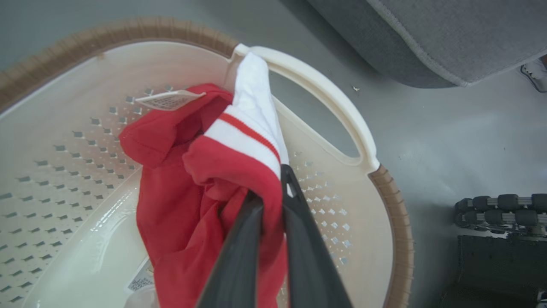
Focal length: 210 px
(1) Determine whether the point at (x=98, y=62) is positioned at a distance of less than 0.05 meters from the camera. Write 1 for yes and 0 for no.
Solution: 0
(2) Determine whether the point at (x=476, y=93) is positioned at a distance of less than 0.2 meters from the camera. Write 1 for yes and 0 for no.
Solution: 0
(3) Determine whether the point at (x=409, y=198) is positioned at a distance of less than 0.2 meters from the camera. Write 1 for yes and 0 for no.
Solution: 0
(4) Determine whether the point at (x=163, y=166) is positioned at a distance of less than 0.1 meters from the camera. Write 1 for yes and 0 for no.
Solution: 0
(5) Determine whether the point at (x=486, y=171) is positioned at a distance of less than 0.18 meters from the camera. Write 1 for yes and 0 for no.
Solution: 0
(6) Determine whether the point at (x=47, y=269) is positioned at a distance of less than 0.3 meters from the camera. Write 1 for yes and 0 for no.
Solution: 1
